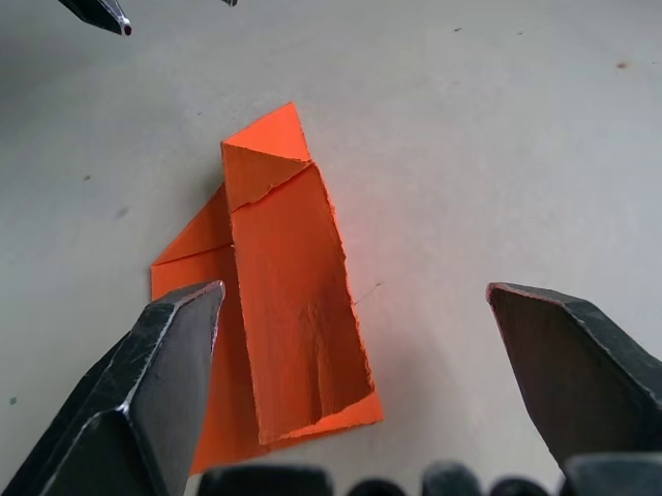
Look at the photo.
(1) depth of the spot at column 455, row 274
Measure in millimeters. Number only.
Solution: 141
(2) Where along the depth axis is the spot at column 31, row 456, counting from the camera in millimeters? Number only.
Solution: 52
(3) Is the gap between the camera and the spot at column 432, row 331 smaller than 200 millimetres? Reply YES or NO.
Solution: YES
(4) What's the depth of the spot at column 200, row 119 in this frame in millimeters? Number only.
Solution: 205
